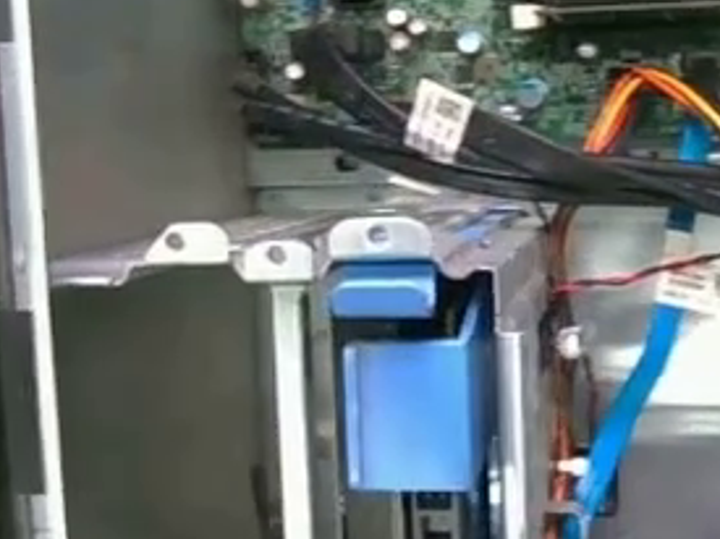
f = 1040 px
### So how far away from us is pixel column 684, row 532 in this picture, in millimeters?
328

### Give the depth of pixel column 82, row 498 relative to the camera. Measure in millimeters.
236

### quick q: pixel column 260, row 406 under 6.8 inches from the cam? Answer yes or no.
no

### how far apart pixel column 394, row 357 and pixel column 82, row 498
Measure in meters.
0.092

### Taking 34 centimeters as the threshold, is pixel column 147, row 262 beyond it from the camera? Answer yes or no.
no

